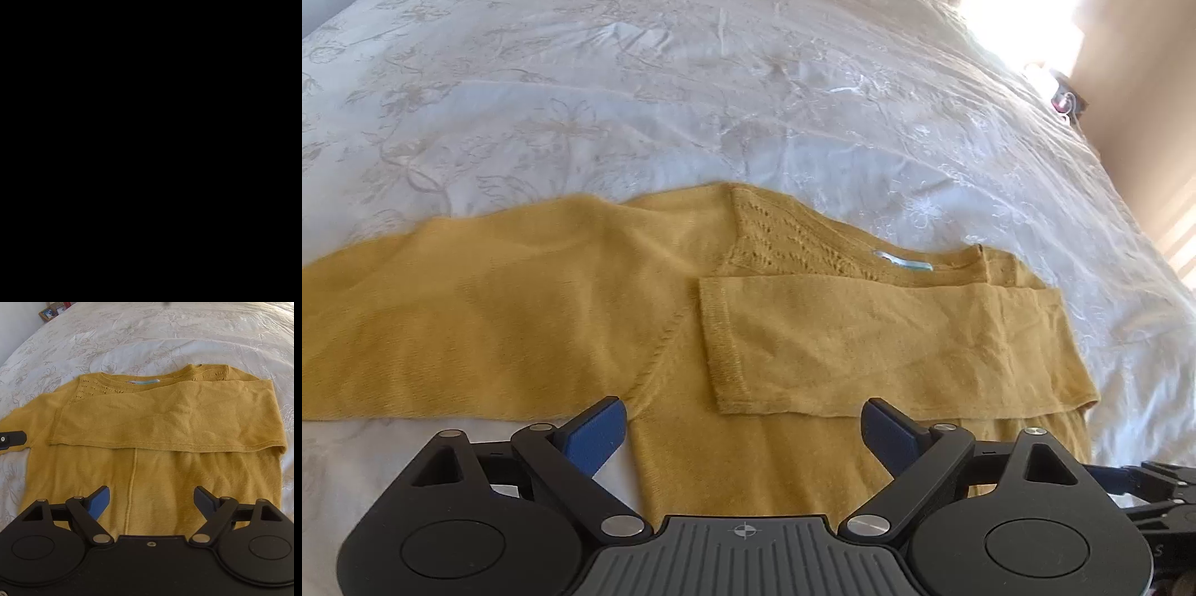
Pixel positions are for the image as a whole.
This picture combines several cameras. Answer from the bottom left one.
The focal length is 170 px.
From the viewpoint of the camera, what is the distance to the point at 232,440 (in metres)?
0.20

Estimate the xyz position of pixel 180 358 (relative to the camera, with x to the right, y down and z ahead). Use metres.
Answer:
(0.064, -0.177, 0.291)

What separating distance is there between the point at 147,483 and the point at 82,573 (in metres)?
0.16

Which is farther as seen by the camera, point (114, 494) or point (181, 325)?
point (181, 325)

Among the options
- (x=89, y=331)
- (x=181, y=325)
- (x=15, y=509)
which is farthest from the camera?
(x=89, y=331)

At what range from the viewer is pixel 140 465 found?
207 millimetres

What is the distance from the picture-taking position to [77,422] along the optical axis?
0.859ft

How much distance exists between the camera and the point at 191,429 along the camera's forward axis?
0.21 m

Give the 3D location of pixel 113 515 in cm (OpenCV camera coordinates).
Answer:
(-4.0, 7.7, 18.0)

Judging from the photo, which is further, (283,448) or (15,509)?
(15,509)

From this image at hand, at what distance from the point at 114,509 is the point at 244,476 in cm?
15.8

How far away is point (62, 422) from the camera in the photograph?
27.2 centimetres

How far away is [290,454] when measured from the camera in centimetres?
17.5

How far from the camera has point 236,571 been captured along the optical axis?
0.117 feet

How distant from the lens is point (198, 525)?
160 millimetres

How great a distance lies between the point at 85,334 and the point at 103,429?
461mm

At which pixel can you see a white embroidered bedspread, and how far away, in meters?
(173,340), 0.324 meters

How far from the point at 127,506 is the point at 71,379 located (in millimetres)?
309
